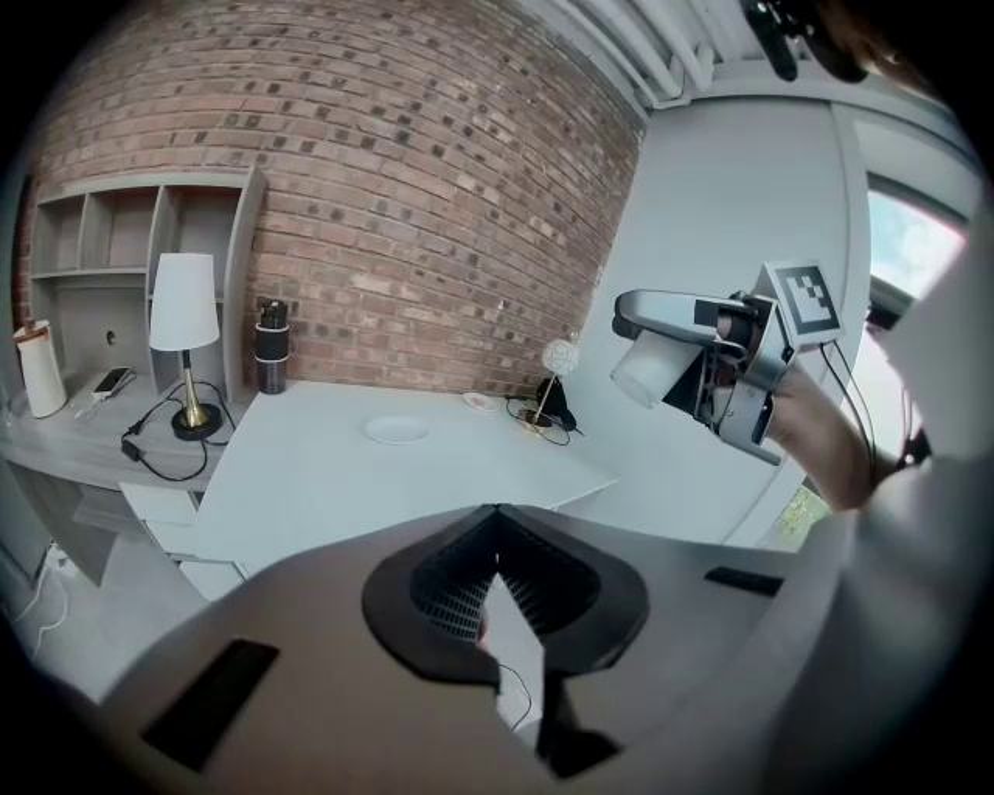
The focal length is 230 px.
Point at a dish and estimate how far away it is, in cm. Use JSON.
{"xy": [399, 430], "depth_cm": 60.5}
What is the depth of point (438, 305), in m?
0.778
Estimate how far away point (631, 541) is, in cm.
6.7
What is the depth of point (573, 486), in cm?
63.2
